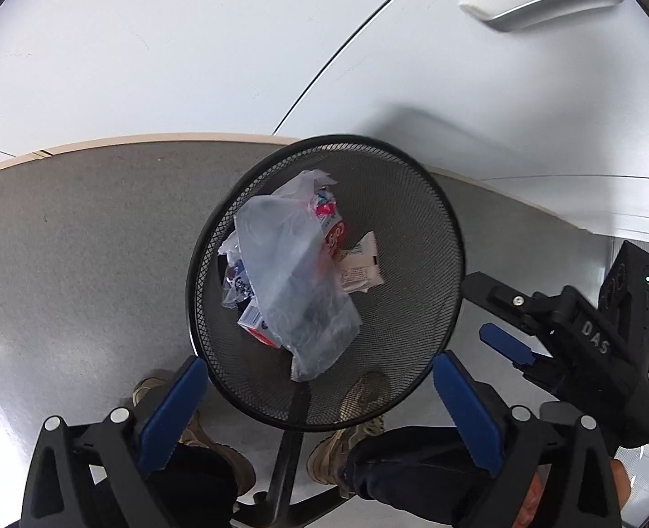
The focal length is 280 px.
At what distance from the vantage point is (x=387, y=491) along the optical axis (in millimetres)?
298

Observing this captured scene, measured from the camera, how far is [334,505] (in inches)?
15.81

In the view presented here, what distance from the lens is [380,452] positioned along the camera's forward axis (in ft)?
1.204

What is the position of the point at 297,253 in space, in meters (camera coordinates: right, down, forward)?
(-0.031, -0.012, 0.330)

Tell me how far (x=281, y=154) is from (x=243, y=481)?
488 mm

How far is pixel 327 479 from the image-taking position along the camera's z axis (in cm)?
45.0

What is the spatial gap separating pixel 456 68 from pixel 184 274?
16.94 inches

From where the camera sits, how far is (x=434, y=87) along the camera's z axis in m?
0.194

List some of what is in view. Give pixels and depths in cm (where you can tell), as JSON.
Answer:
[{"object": "black wire-mesh wastebasket", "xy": [439, 264]}, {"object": "grey floor", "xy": [72, 255]}, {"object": "clear plastic bag", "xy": [294, 291]}, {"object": "pale paper wrapper", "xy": [360, 271], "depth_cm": 38.2}]

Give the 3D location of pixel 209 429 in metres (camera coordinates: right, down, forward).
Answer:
(-0.222, 0.318, 0.442)

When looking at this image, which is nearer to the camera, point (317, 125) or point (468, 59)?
point (468, 59)

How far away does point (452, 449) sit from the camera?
0.278m

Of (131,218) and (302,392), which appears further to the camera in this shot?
(131,218)

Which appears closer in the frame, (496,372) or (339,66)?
(339,66)

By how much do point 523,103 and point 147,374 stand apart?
625 millimetres

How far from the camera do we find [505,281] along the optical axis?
28.37 inches

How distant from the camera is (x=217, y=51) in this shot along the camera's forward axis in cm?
15.0

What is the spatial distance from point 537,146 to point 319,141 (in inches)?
11.40
